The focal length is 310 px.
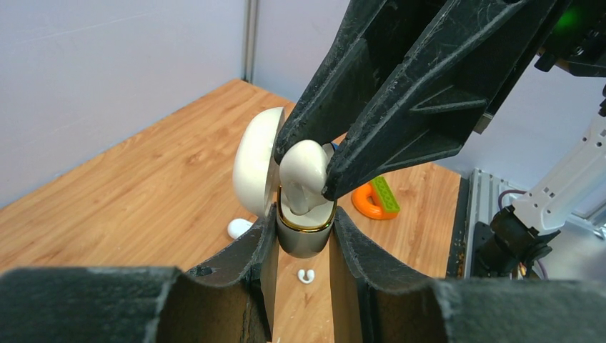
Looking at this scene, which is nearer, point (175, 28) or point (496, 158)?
point (175, 28)

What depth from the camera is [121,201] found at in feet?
1.803

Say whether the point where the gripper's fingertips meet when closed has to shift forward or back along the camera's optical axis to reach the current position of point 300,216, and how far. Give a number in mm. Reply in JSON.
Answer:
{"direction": "back", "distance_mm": 38}

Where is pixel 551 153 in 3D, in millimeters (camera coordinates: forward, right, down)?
(735, 584, -51)

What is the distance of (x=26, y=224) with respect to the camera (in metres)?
0.485

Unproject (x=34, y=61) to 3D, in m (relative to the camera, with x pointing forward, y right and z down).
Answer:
(0.455, -0.408, -0.168)

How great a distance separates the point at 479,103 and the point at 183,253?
1.616ft

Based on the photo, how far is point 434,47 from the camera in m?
0.092

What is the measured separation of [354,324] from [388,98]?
62mm

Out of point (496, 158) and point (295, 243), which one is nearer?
point (295, 243)

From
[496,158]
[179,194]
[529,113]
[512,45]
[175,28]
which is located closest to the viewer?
[512,45]

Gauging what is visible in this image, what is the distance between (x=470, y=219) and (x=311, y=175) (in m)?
0.702

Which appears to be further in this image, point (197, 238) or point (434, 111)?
point (197, 238)

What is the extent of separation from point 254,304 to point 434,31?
3.55 inches

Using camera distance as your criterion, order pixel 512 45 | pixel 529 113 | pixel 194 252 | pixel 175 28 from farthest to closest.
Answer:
pixel 529 113 → pixel 175 28 → pixel 194 252 → pixel 512 45

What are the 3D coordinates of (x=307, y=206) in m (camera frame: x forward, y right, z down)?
(0.110, 0.000, 0.011)

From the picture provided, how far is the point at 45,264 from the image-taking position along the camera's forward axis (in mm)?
447

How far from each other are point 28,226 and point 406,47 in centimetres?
61.5

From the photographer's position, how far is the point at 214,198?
1.953 ft

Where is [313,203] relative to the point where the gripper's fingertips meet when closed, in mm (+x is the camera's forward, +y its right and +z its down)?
(-38, 3, -7)

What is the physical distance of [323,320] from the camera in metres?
0.466

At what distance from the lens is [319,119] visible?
10.3 cm

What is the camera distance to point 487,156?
2.644 ft

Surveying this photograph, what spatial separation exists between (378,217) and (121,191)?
1.617ft

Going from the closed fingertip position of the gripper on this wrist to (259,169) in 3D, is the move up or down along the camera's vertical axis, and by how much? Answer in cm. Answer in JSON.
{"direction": "up", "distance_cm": 1.9}

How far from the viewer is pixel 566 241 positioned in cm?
69.7

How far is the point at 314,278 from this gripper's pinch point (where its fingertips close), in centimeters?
39.0
